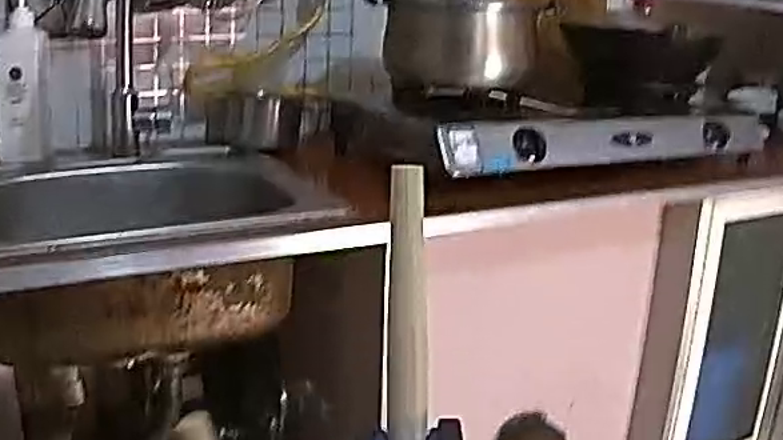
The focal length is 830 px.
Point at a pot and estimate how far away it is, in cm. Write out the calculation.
Location: (459, 36)
Opposite edges: (382, 55), (544, 6)
Size in pixels = sqrt((544 - 382)^2 + (55 - 6)^2) = 169 px
Real size: about 26.1 cm
Depth = focal length * real size / size in pixels = 830 * 26.1 / 169 = 128.2 cm
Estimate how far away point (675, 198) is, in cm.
122.9
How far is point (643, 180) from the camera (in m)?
1.241
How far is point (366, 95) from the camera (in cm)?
132.3
